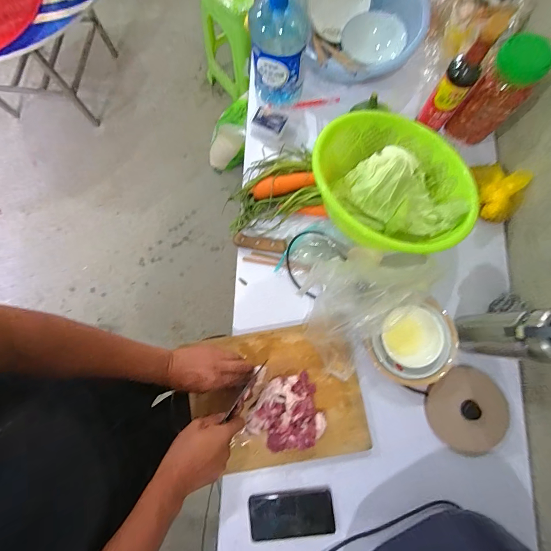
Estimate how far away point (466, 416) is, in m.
0.58
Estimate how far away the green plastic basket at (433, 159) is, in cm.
58.1
